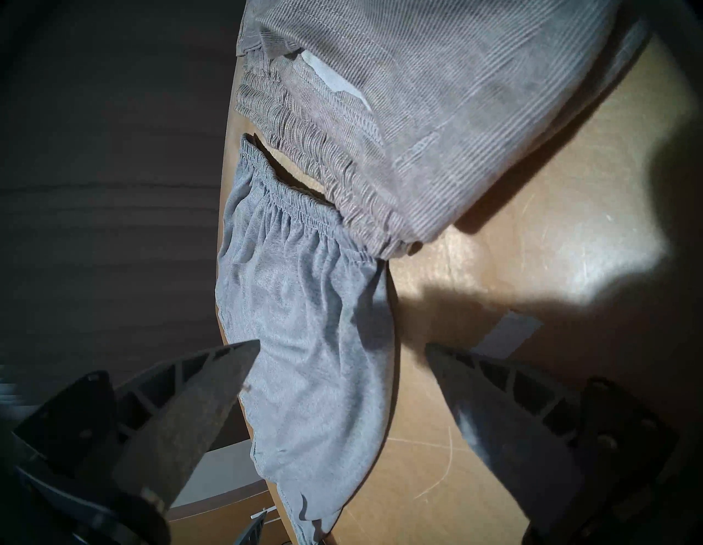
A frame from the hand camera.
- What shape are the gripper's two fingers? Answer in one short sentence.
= They are wedge-shaped and taper to a point at the tips.
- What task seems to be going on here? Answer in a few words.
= Handling or folding clothes
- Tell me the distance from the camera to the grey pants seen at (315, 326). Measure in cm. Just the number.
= 17.1
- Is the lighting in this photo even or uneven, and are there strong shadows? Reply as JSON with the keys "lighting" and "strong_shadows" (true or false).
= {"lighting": "uneven", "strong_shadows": true}
